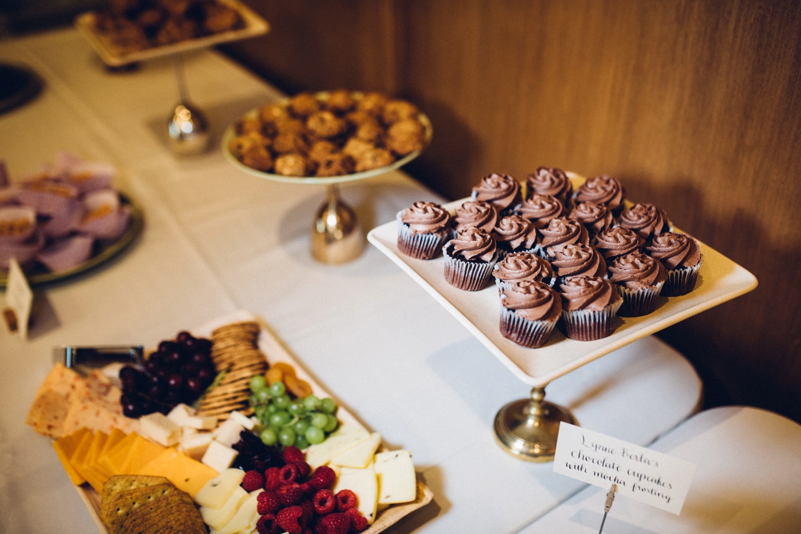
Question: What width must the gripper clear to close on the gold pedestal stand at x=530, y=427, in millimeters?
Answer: 63 mm.

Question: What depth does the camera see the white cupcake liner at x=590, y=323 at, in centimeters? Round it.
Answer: 61 cm.

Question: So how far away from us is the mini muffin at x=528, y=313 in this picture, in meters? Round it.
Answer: 0.60 m.

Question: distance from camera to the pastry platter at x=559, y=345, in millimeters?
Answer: 620 mm.

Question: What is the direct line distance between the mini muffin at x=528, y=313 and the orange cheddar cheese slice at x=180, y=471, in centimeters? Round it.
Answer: 31 cm.

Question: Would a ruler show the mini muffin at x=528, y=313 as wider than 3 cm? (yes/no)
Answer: Yes.

